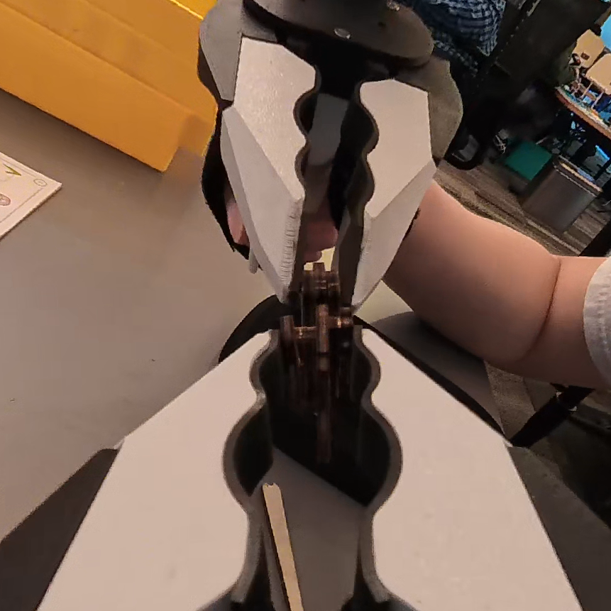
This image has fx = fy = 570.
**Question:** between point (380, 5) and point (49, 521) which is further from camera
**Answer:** point (380, 5)

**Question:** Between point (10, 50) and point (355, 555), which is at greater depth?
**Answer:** point (10, 50)

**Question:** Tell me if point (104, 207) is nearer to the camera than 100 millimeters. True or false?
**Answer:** false

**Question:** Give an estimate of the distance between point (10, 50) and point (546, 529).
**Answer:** about 406 millimeters

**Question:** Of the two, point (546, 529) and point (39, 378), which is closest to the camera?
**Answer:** point (546, 529)

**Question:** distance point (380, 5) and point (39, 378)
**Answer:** about 200 millimeters

